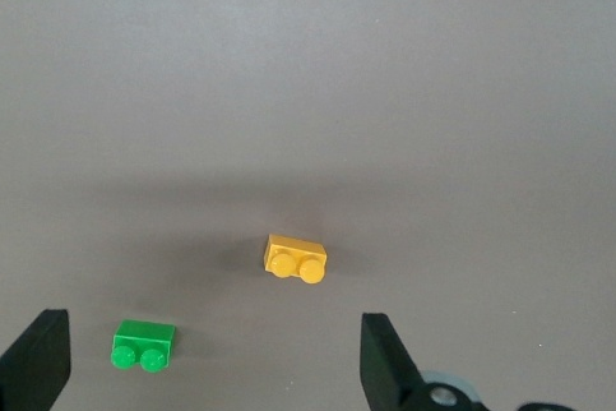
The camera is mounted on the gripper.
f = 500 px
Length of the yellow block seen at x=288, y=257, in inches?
2.5 in

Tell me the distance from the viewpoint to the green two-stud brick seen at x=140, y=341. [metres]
0.534 m

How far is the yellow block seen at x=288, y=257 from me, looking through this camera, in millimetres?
524 mm

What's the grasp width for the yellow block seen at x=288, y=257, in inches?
1.5 in

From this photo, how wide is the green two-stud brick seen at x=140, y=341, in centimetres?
6.1 cm

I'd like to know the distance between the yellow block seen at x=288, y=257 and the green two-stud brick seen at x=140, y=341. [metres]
0.186 m

